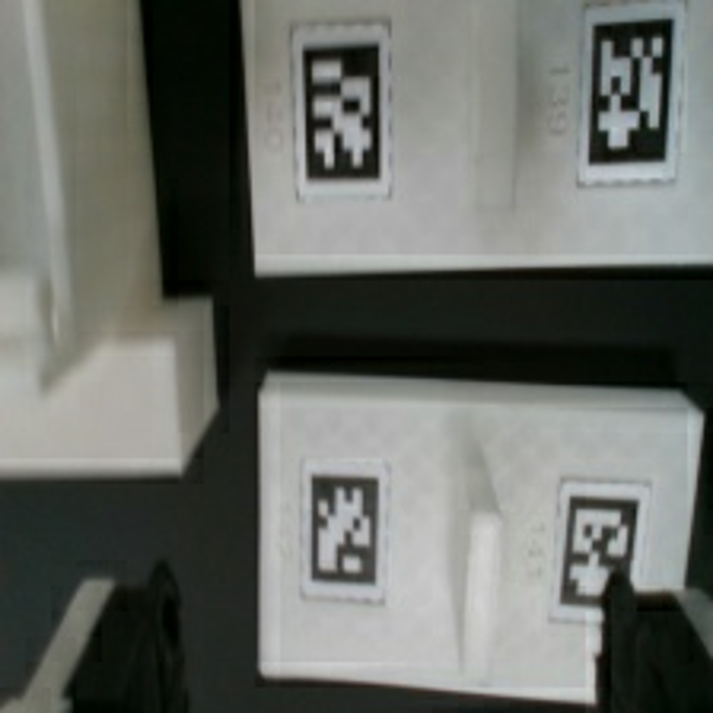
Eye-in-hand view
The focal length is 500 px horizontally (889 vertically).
**From the camera's point of view, which is nearer: the surface at (77, 119) or the surface at (342, 77)?**
the surface at (77, 119)

**How far from the camera would you say the surface at (412, 122) is?**
13.2cm

**i need the depth for the surface at (542, 494)**
14.5cm

**How far from the camera would you say the surface at (631, 77) is?**
12.8cm

